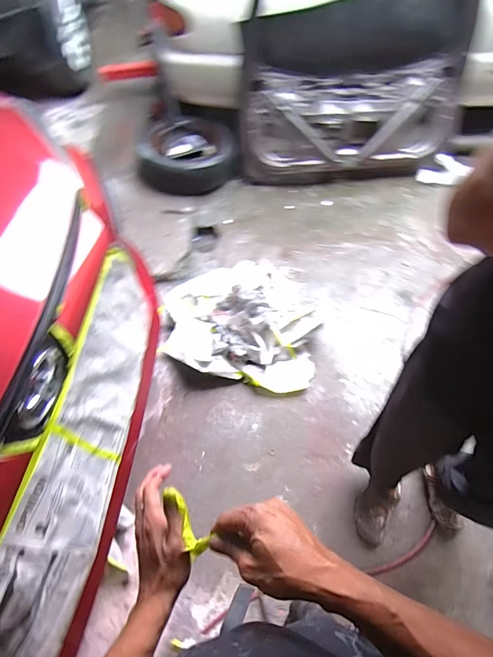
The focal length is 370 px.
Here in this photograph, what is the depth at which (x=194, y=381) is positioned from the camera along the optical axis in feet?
4.780

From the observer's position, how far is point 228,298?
1645 mm

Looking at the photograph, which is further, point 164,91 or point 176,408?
point 164,91

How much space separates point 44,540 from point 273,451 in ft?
2.626

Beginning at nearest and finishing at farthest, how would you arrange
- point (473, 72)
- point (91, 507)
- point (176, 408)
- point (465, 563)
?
1. point (91, 507)
2. point (465, 563)
3. point (176, 408)
4. point (473, 72)

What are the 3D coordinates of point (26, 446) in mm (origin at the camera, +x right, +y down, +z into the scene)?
(-382, 204, 637)

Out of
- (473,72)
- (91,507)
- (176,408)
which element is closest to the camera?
(91,507)

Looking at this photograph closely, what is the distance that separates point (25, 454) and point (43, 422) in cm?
6.4

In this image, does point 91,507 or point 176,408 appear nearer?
point 91,507

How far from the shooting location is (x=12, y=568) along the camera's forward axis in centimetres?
60.6

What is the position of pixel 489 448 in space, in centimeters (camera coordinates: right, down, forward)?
(48.3, 23.9, 72.8)

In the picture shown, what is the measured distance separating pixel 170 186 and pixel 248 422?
1.414m

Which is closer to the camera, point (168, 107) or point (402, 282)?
point (402, 282)

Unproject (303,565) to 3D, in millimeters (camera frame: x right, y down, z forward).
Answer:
(50, 210, 324)

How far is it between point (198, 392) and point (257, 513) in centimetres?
111.9

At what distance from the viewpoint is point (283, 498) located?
1.233 m

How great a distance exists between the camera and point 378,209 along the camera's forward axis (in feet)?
6.811

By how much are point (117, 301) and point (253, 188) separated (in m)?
1.486

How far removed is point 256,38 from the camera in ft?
5.766

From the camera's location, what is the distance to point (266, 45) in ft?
5.957

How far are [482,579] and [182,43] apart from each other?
2.594 m

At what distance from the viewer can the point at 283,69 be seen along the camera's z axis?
187.4cm

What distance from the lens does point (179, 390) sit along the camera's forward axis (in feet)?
4.830
